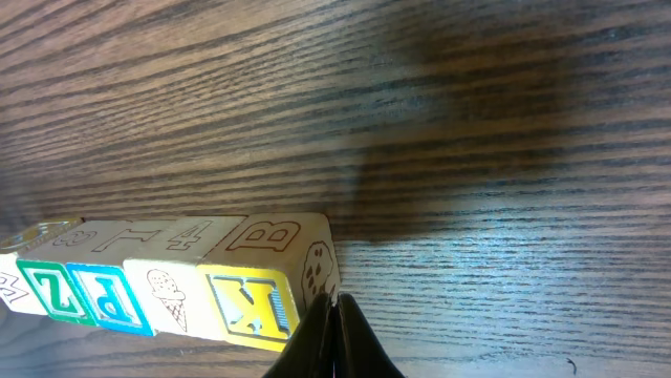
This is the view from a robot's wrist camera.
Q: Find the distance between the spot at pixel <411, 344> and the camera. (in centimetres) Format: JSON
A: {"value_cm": 12}
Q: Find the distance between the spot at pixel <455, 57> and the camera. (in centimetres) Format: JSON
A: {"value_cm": 8}
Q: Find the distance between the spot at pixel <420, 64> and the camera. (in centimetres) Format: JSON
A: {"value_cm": 8}
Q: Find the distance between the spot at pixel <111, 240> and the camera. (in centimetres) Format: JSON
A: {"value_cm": 12}
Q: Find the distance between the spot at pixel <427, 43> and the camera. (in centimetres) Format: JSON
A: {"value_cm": 8}
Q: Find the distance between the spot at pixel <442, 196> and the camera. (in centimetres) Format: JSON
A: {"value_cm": 9}
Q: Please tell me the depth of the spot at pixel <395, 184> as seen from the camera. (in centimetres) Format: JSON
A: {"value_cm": 10}
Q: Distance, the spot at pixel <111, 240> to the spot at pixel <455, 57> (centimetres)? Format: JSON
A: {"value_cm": 13}
